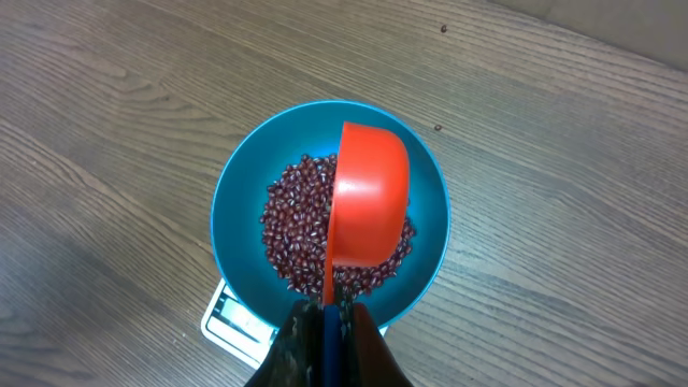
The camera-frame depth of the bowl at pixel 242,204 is 28.1 cm.
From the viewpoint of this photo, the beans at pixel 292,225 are 28.8 cm away.
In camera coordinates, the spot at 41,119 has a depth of 41.3 cm.
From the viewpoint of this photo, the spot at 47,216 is 38.3 cm away.
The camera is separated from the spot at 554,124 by 33.4 cm.
